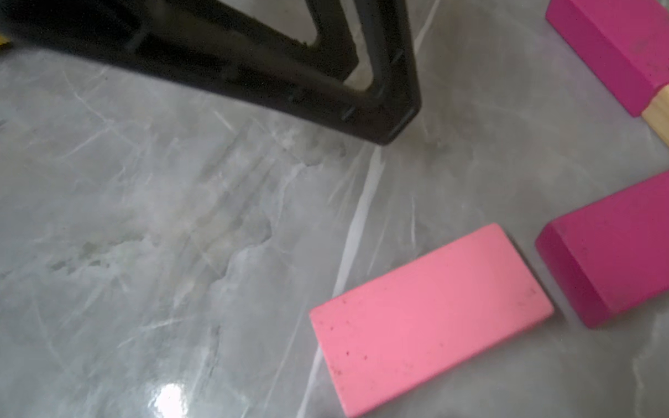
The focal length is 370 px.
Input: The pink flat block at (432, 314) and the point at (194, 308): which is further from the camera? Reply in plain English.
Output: That would be the point at (194, 308).
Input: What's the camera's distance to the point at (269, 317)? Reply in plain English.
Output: Approximately 11.7 cm.
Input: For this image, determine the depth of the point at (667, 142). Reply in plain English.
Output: Depth: 12.7 cm.
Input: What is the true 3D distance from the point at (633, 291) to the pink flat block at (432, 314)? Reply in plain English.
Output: Straight line: 5.4 cm.
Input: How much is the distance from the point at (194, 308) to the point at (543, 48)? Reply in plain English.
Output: It comes to 16.7 cm.
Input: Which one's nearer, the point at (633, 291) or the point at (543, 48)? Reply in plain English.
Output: The closer one is the point at (633, 291).
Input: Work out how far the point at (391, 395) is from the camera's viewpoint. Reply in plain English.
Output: Depth: 8.8 cm.
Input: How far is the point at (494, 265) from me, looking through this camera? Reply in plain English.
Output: 9.9 cm.
